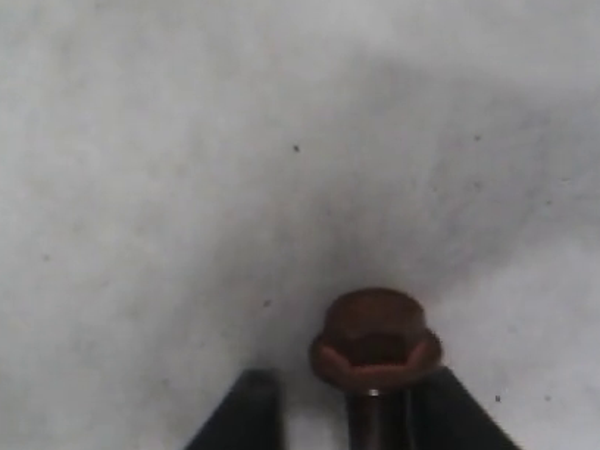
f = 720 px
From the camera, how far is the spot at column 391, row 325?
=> 11.3 centimetres.
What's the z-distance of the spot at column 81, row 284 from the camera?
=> 11.2 centimetres.
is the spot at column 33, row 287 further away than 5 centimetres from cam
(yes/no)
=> Yes.
